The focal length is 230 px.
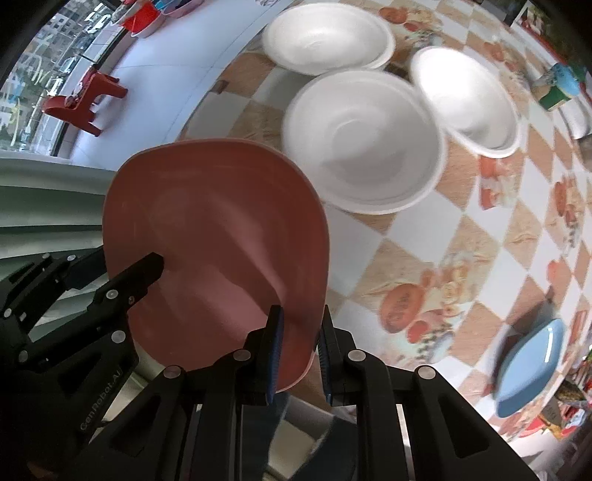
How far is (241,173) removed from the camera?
0.112m

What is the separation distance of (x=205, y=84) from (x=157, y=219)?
1074mm

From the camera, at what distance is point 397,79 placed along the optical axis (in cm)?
13.9

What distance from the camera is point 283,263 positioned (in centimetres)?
13.0

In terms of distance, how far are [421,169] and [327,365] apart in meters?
0.159

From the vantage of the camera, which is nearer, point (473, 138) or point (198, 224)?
point (198, 224)

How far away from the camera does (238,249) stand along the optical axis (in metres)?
0.134

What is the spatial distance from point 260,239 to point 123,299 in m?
0.085

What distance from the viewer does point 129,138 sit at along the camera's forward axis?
2.916 feet

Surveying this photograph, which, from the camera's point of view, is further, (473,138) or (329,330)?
(473,138)

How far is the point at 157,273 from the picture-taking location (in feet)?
0.427

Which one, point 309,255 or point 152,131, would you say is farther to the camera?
point 152,131

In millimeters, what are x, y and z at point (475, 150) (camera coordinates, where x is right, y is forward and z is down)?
(147, 133, -84)

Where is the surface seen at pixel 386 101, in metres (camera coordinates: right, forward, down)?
(0.079, 0.161, -0.136)

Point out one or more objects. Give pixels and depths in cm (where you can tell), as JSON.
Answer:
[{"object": "blue plate", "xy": [532, 366]}, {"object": "checkered patterned cloth", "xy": [462, 236], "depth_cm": 18.2}]

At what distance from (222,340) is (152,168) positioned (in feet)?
0.407

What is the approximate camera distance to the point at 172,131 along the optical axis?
839 mm

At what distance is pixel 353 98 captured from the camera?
17.0 cm
